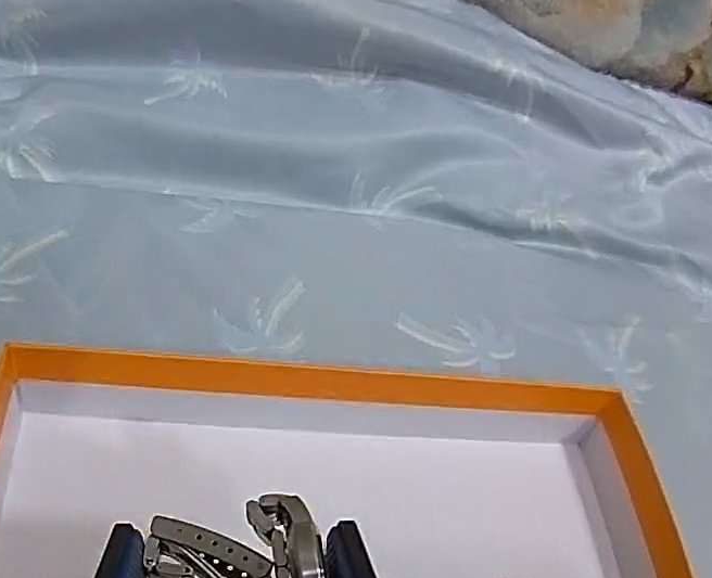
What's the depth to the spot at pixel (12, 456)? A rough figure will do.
around 17 cm
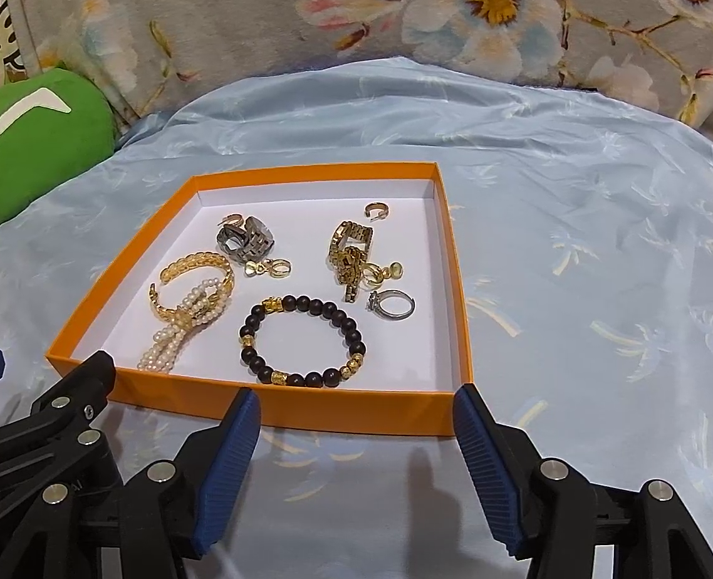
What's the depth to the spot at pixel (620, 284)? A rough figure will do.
around 20 cm
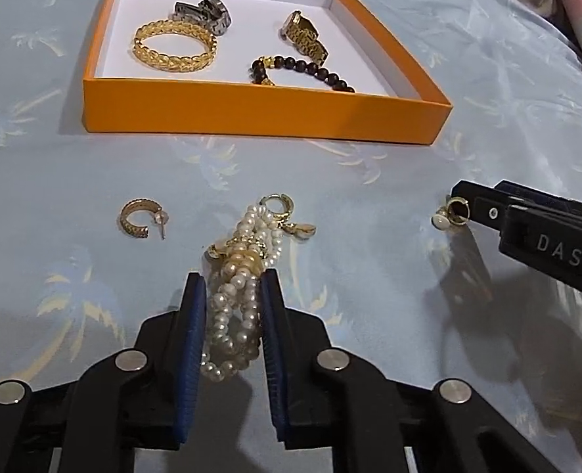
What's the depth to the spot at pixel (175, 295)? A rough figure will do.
around 14 cm
